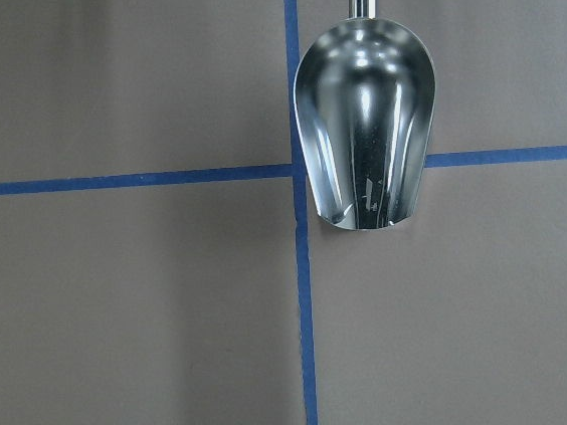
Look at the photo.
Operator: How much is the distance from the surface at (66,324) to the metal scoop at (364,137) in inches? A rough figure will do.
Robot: 11 in or so.
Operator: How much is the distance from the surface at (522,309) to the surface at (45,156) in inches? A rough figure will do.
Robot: It comes to 16 in.
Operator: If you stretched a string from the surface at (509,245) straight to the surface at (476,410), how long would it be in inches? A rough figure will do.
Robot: Around 5 in, point to point.
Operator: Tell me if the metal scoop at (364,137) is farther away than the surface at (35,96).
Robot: No.
